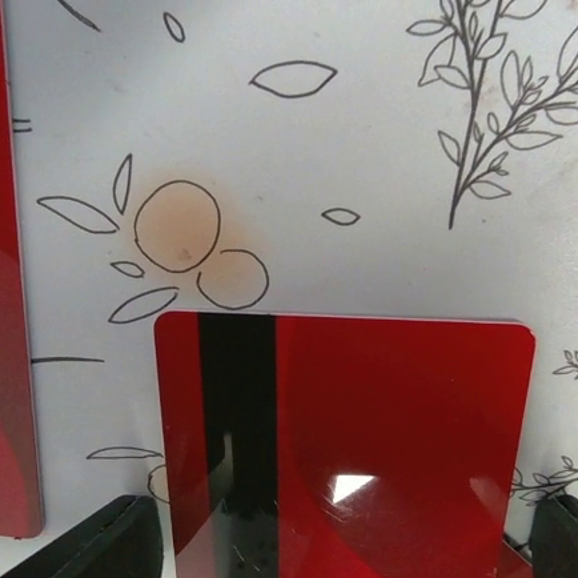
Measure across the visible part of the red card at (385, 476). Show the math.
Real size: about 5.4 cm
Edge pixels: (168, 476), (510, 476)
Size in pixels = 510 - 168 = 342 px
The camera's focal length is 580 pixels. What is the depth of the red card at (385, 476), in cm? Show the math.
Distance = focal length * real size / size in pixels = 580 * 5.4 / 342 = 9.2 cm
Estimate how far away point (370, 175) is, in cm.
7.4
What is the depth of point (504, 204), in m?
0.075
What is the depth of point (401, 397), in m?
0.086
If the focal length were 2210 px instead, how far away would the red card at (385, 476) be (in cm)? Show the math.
Distance = focal length * real size / size in pixels = 2210 * 5.4 / 342 = 34.9 cm
